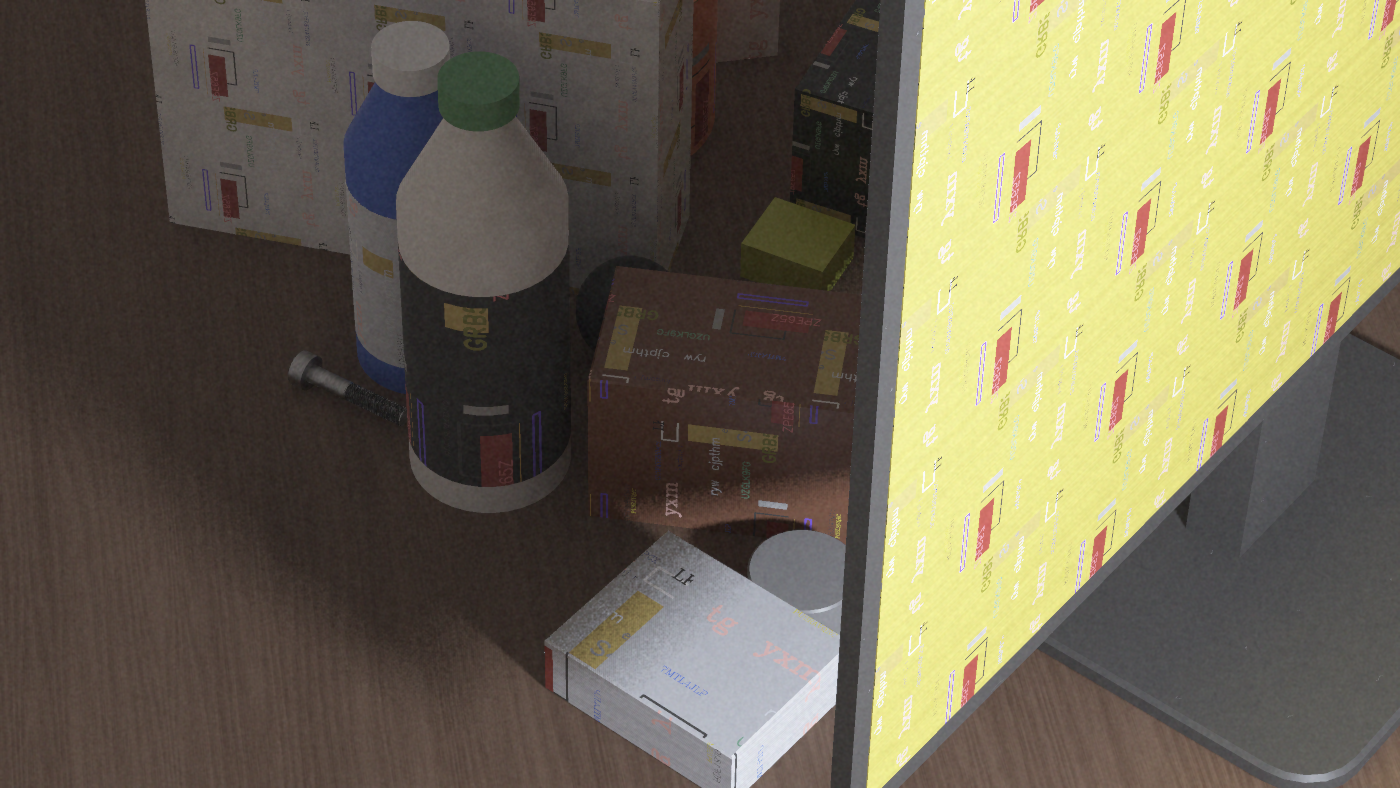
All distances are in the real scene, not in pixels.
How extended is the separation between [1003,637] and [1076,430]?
0.268 feet

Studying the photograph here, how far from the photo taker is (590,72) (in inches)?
59.66

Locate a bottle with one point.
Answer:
[485,299]

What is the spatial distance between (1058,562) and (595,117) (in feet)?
1.077

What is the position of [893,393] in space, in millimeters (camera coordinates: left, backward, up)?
(-57, -1126, 0)

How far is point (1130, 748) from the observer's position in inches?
56.51

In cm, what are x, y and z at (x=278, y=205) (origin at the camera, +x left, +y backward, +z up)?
(17.8, -160.9, 7.9)

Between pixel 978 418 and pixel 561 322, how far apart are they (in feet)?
1.039

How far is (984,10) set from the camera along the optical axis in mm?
1053

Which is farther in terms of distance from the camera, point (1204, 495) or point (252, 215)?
point (252, 215)

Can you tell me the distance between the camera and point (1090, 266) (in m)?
1.201

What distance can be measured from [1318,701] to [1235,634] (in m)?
0.043

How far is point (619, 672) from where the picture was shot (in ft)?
4.660

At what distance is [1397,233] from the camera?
1.429m

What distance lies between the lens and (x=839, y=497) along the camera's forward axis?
1485 mm

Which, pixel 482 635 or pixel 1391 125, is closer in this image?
pixel 1391 125

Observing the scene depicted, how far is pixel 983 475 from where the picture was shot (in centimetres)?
121.1

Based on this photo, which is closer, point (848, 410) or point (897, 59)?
point (897, 59)
